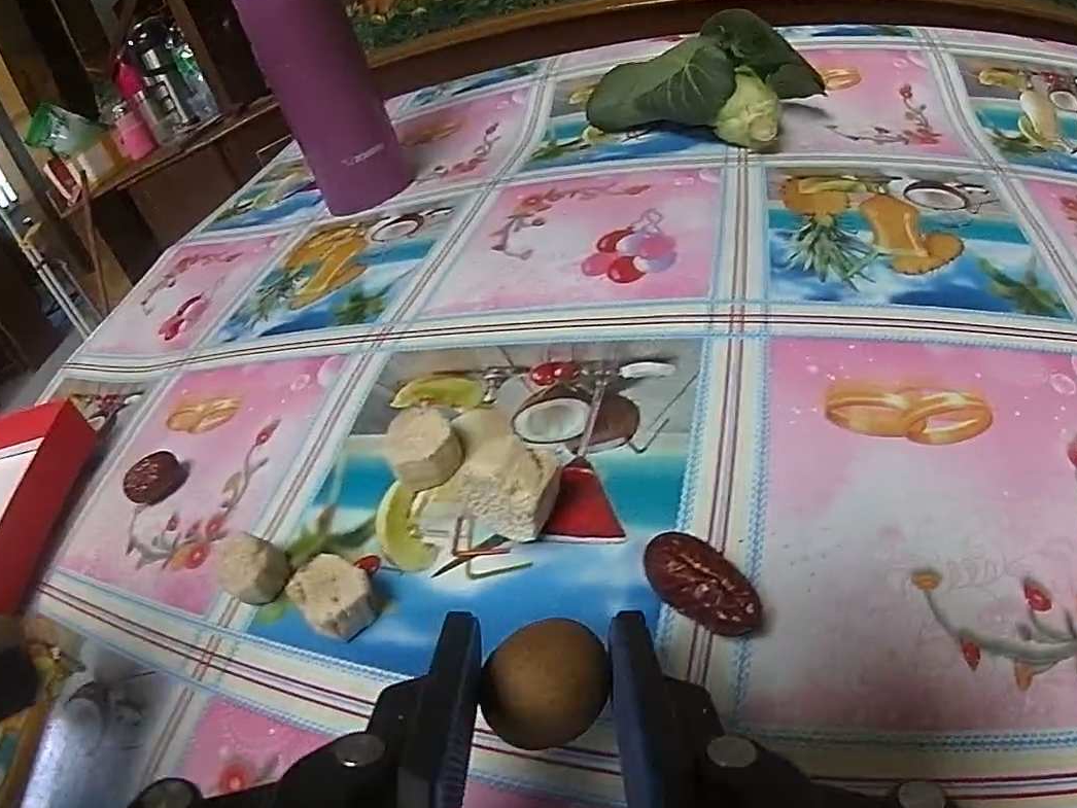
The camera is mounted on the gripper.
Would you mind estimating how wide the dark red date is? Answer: Best guess: 1.7 centimetres.
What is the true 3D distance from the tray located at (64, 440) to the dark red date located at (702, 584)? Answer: Around 30.6 centimetres.
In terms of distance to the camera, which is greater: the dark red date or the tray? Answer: The more distant is the tray.
